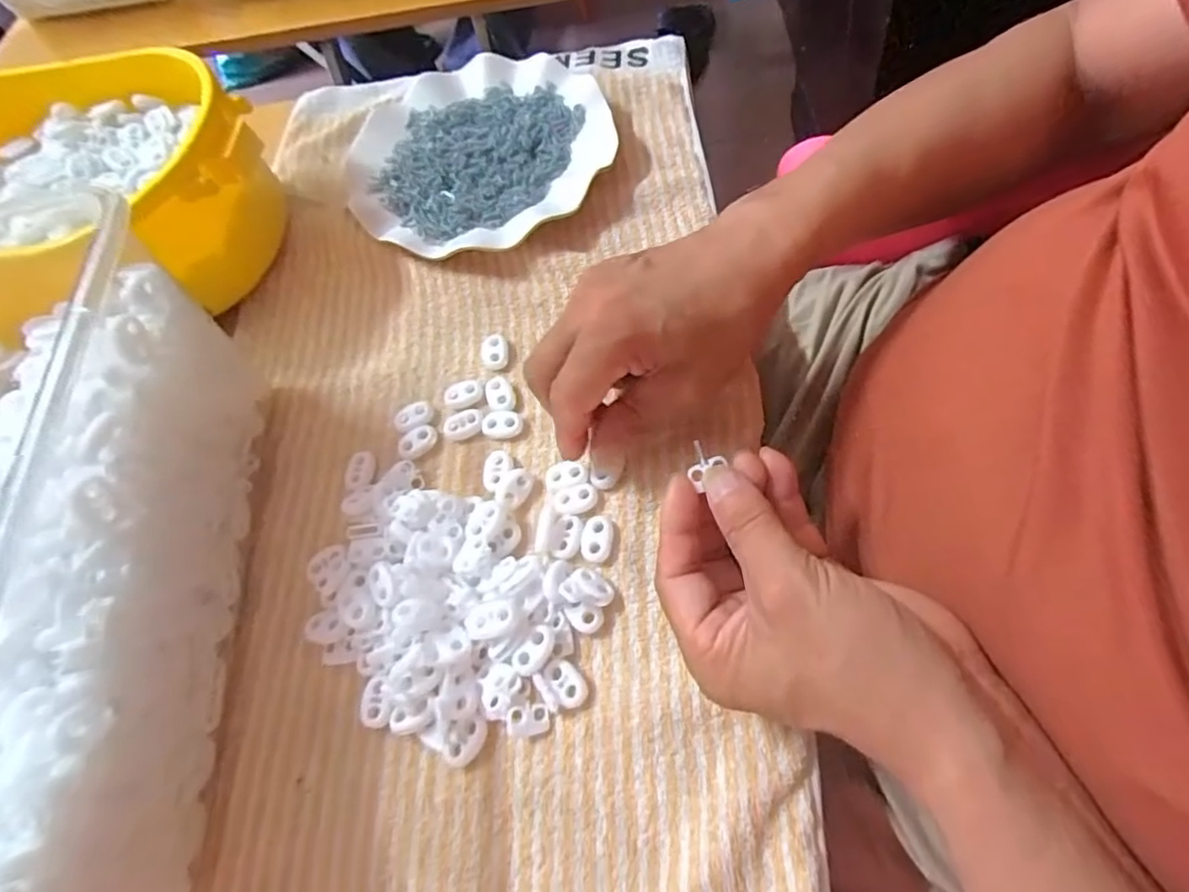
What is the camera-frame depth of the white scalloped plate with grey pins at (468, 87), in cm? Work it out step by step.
Edges: (347, 155), (616, 155)
Physical size across the view ≈ 18.7 cm
Apparent size = 616 - 347 = 269 px
Focal length ≈ 640 px
Depth = focal length · physical size / apparent size = 640 · 18.7 / 269 = 44.5 cm
